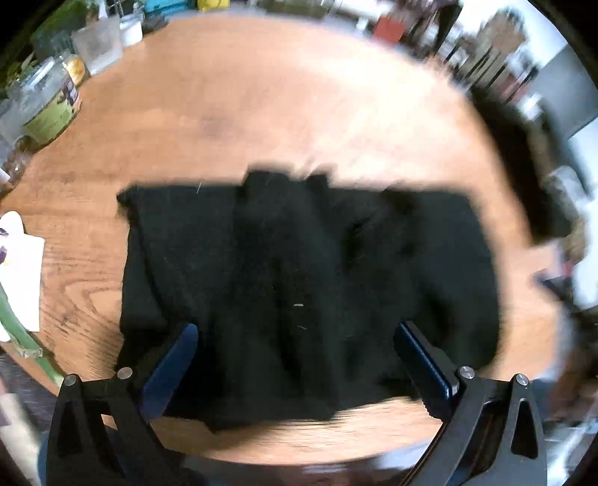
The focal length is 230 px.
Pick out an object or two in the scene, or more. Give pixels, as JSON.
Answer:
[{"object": "black garment", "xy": [299, 284]}]

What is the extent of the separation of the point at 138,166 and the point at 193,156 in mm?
57

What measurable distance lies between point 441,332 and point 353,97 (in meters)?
0.29

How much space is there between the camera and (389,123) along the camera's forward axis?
24.4cm

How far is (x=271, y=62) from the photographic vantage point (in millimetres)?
237

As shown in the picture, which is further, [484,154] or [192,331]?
[484,154]

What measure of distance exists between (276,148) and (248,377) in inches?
7.50

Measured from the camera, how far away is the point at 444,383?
0.06 m

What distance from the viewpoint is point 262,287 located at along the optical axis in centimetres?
15.7

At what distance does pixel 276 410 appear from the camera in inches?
5.23

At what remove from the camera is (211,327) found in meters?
0.14

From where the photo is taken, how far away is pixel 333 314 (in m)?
0.16

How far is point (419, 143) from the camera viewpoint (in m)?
0.25

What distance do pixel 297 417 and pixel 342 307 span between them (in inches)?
3.49

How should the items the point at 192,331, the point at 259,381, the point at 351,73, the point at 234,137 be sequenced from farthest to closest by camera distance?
the point at 351,73, the point at 234,137, the point at 259,381, the point at 192,331

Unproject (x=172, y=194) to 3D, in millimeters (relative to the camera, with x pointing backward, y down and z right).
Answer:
(-162, -49, -101)

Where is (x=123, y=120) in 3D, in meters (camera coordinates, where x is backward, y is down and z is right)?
(-0.175, -0.154, -0.200)

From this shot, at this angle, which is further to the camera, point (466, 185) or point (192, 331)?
point (466, 185)
